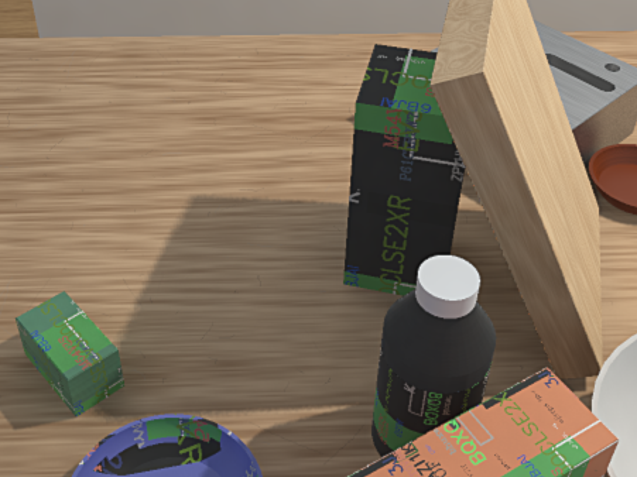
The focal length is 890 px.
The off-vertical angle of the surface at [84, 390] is 0 degrees.
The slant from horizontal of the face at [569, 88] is 0 degrees.
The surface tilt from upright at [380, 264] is 0 degrees.
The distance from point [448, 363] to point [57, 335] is 23 cm.
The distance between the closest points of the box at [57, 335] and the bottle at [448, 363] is 15 cm.
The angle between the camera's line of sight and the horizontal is 45 degrees.
